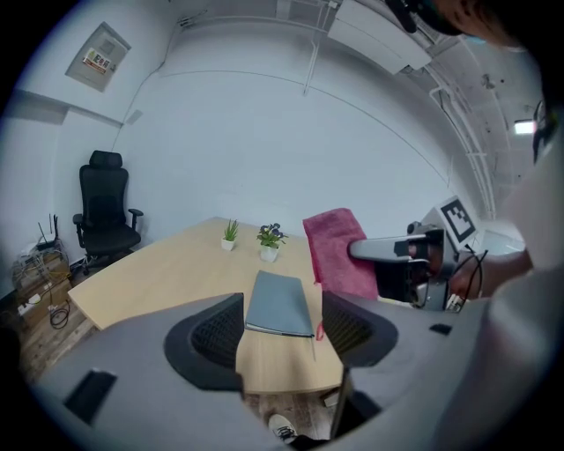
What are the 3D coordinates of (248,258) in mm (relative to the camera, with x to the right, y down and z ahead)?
(-141, 139, 528)

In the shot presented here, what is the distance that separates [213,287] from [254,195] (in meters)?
0.88

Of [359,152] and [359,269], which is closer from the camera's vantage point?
[359,269]

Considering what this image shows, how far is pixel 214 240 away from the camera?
60.1 cm

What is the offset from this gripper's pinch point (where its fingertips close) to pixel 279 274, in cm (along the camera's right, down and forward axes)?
(-1.7, 13.1, 36.4)

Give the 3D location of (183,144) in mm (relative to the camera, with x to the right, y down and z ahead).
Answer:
(-908, -740, 947)

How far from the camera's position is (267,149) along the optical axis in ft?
3.35

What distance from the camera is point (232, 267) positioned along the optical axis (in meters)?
0.43

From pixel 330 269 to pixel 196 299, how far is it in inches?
11.85

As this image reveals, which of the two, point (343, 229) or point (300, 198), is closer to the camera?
point (343, 229)

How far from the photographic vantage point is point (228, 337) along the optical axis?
78 millimetres

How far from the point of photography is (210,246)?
0.52 m

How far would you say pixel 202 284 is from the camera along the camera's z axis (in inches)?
12.04

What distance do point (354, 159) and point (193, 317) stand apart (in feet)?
4.67

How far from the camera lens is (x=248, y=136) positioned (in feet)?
3.24

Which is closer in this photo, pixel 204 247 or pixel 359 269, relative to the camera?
pixel 359 269

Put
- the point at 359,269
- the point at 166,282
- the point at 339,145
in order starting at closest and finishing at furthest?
1. the point at 359,269
2. the point at 166,282
3. the point at 339,145

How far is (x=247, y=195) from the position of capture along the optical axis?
42.60 inches

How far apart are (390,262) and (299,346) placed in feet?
0.78

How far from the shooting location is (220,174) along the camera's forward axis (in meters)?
1.03

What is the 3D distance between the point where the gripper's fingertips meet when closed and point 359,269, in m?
0.11

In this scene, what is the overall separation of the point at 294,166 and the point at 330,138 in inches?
17.11

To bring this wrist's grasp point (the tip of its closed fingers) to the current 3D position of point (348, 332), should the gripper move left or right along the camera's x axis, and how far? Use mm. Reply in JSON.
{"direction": "right", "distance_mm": 34}

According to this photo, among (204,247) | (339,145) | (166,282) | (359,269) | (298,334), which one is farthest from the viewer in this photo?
(339,145)

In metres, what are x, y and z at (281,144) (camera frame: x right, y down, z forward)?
(-0.006, -0.677, 1.021)

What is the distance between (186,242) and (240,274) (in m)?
0.29

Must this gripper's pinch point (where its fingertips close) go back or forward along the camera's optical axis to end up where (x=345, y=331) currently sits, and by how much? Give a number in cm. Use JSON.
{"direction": "back", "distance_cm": 4.1}
